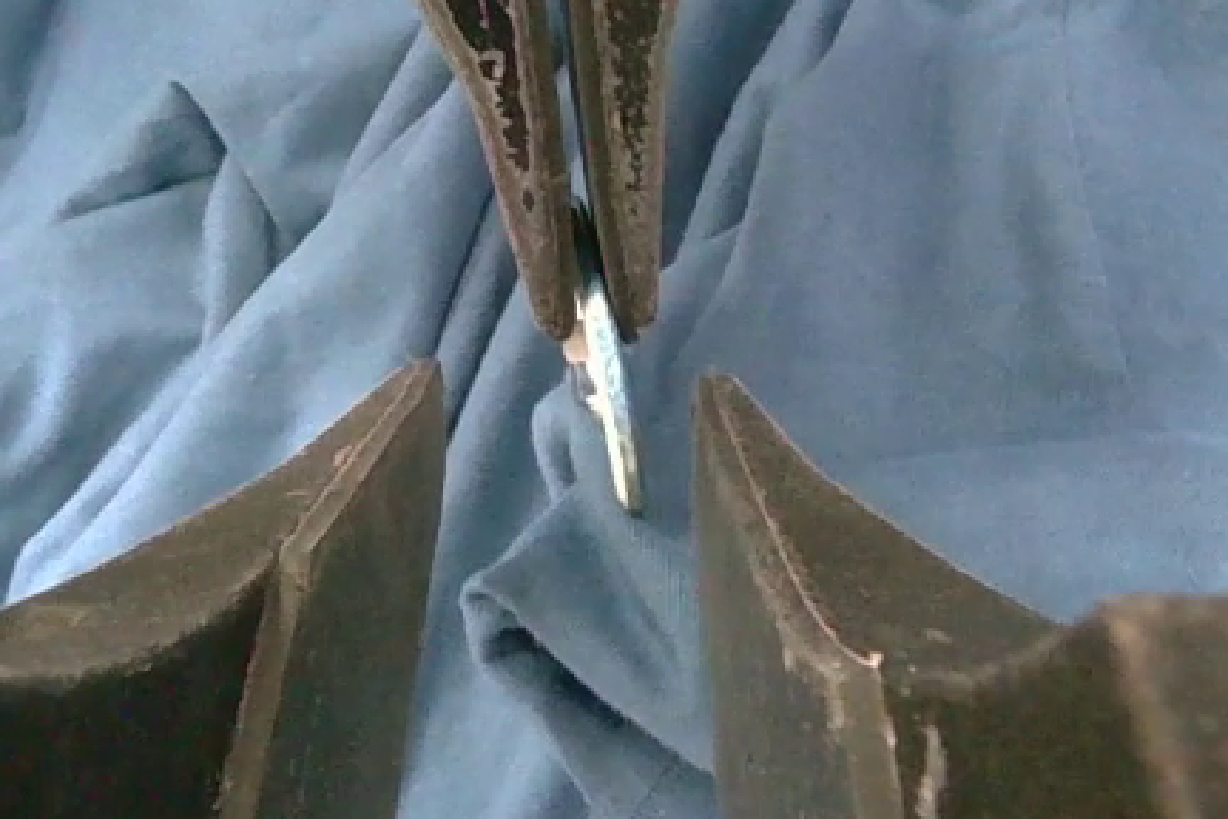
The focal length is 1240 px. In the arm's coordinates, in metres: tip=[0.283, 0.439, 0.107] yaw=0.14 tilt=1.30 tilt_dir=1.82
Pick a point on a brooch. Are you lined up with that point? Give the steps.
Brooch: pixel (609, 391)
Where the gripper would land if lowered straight down: (581, 415)
Offset right in the picture ≈ 0.006 m
Offset up in the picture ≈ 0.001 m
Picture right, in the arm's axes = (cos(yaw), sin(yaw)) = (cos(0.14), sin(0.14)) = (0.990, 0.140)
Picture up, in the arm's axes = (-sin(yaw), cos(yaw)) = (-0.140, 0.990)
Move = offset right · picture right + offset up · picture up = 0.006 · (0.990, 0.140) + 0.001 · (-0.140, 0.990) = (0.006, 0.002) m
Goal = tip + move = (0.283, 0.439) + (0.006, 0.002) = (0.289, 0.441) m
Length of the move = √(0.006² + 0.002²) = 0.006 m
Lined up (within 0.02 m)? 0.006 < 0.02, so yes
